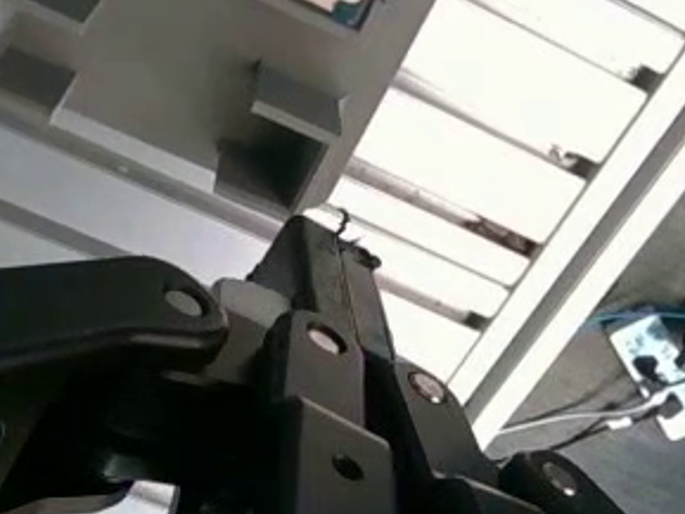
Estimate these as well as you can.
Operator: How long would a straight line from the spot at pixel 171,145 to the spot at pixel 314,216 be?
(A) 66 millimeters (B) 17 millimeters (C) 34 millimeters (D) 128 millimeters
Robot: A
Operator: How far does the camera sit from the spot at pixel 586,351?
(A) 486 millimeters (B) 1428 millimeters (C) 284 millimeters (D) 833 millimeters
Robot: B
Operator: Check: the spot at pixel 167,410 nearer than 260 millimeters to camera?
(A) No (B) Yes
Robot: B
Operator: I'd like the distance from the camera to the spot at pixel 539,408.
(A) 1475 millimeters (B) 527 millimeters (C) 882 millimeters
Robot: A
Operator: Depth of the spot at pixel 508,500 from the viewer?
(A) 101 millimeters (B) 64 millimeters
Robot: A
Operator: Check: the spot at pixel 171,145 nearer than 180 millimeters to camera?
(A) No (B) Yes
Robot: A
